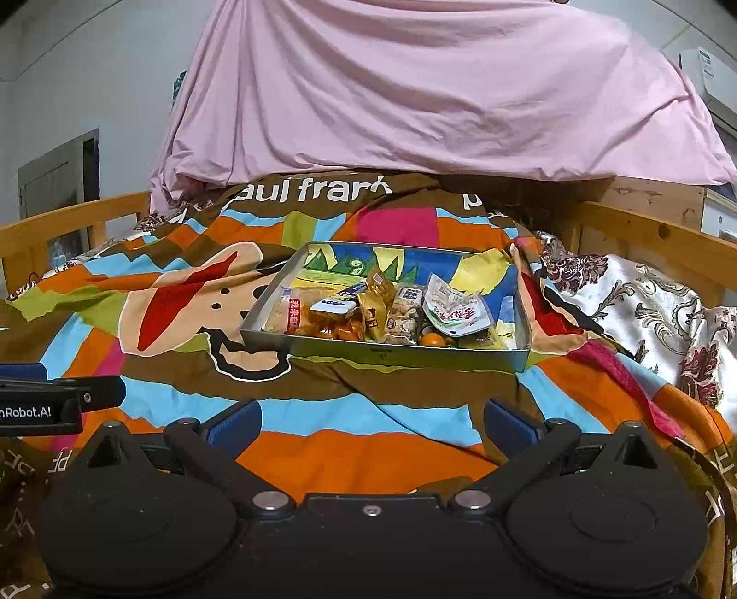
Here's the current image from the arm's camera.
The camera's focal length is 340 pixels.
The surface at <410, 195> appears at a camera distance of 655 millimetres.
In this image, the depth of the surface at <399, 251> is roughly 566 millimetres.
The surface at <563, 484> lies at roughly 54 millimetres from the camera.
A string stretched from the surface at <410, 195> to the surface at <399, 251> would measure 163 millimetres.
In camera coordinates, the surface at <579, 178> has a depth of 569 millimetres.
The Euclidean distance from the surface at <579, 178> to the surface at <397, 500> measures 733 millimetres.
